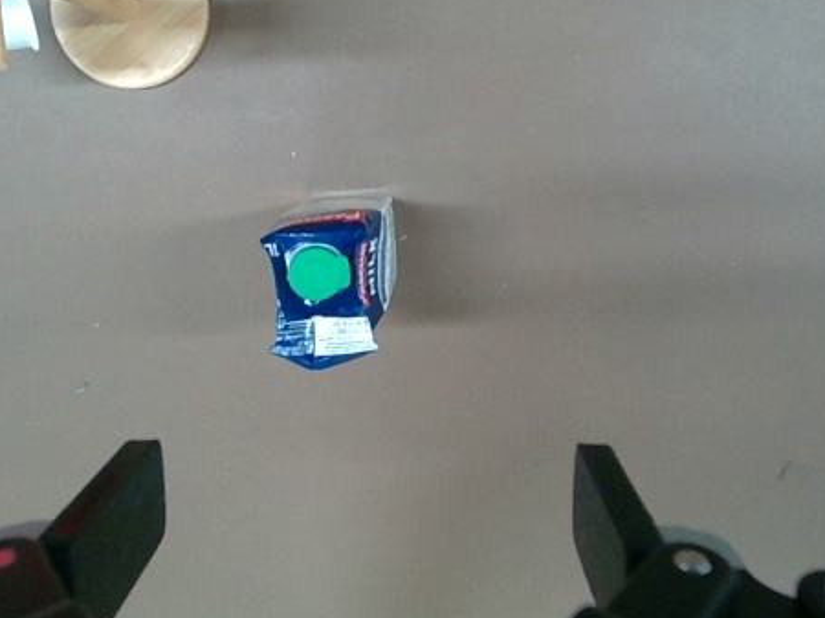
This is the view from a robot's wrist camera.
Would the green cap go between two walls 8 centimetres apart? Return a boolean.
true

